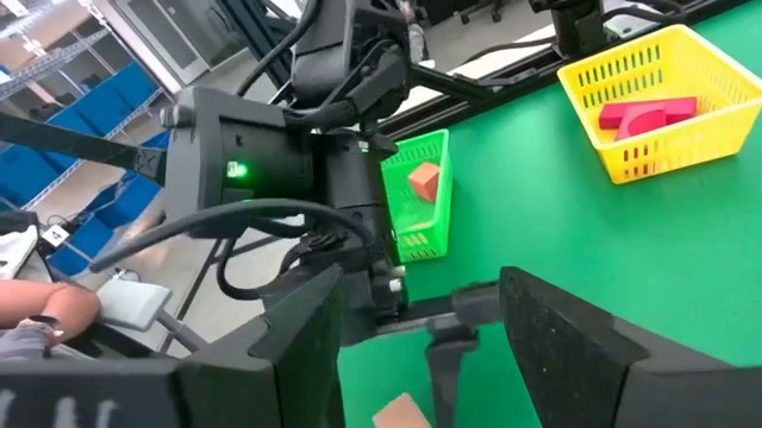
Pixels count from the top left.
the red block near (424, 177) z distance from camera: 414 millimeters
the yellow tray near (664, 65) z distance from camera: 375 millimeters
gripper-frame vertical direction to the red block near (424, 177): down
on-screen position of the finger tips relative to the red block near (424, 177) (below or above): below
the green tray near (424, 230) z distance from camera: 336 millimeters
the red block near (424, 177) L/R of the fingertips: right
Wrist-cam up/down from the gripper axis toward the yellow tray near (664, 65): up
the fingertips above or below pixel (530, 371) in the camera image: above
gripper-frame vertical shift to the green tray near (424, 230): 73 millimeters down
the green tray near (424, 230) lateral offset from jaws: 26 millimeters right
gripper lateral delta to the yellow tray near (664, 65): 267 millimeters right
